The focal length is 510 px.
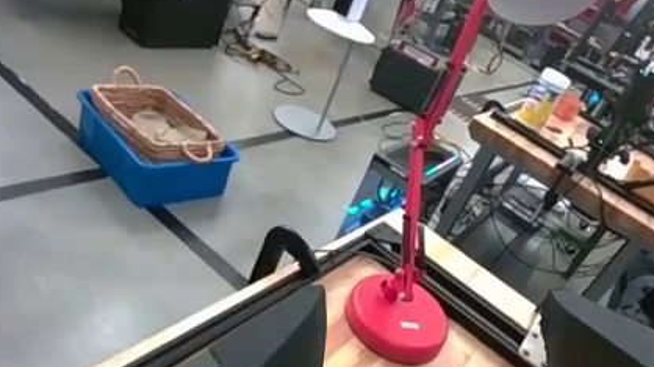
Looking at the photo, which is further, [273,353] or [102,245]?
[102,245]

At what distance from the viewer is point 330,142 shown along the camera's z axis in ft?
10.476

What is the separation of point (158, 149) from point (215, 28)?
185.8cm

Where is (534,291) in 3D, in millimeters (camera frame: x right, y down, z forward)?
(961, 498, 2218)

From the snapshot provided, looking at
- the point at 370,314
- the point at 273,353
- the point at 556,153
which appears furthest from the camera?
the point at 556,153

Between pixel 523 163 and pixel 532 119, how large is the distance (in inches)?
12.19

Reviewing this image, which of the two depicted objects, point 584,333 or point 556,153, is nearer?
point 584,333

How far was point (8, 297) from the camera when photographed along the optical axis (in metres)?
1.601

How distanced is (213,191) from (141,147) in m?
0.350

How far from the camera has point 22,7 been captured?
131.43 inches

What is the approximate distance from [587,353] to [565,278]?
2.615 m

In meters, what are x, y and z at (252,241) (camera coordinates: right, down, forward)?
(-0.302, 0.245, 2.160)

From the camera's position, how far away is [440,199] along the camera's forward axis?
2.079 metres

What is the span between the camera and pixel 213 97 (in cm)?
316.8

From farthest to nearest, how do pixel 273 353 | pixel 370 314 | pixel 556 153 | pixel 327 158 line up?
pixel 327 158
pixel 556 153
pixel 370 314
pixel 273 353

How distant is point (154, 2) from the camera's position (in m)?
3.296

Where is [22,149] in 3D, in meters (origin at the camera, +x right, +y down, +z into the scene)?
(-1.207, -0.131, 2.208)

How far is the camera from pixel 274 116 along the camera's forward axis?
3.244 meters

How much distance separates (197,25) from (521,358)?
3.357 m

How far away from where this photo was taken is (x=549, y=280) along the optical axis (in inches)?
92.30

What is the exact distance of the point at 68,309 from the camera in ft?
5.310

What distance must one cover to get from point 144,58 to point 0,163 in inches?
55.11

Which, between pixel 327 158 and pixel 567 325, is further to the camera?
pixel 327 158
